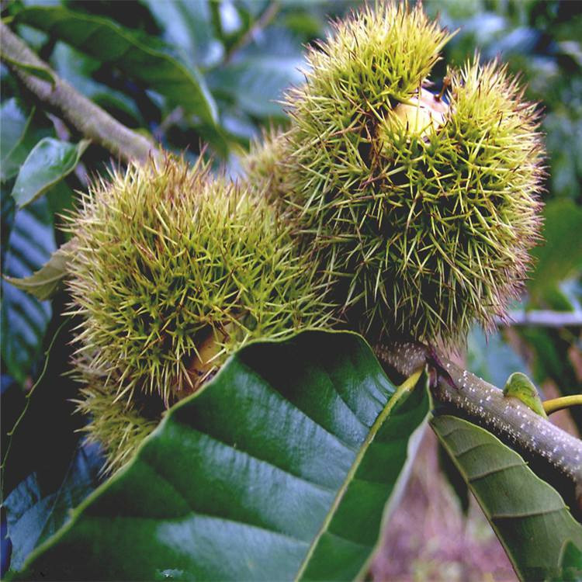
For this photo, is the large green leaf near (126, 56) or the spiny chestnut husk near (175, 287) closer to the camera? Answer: The spiny chestnut husk is closer to the camera.
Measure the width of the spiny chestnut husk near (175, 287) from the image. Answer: I'd put it at 63 mm.
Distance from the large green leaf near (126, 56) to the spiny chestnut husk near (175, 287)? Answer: Estimated: 126 mm.
